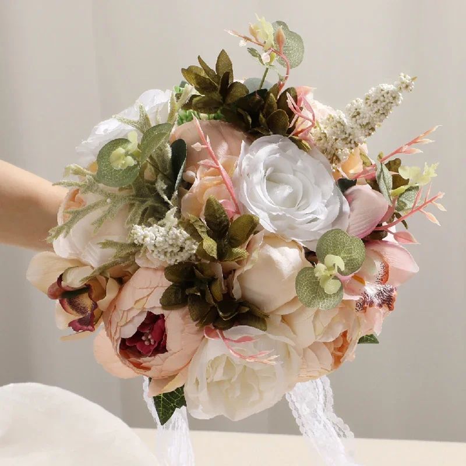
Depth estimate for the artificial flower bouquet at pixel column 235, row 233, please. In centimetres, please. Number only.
49.8
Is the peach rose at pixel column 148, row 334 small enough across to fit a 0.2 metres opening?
yep
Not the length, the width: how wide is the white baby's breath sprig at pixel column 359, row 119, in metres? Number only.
0.023
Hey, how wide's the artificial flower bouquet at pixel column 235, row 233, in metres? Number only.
0.257
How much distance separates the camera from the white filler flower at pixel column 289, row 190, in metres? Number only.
0.516
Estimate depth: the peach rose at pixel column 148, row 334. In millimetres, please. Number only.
522
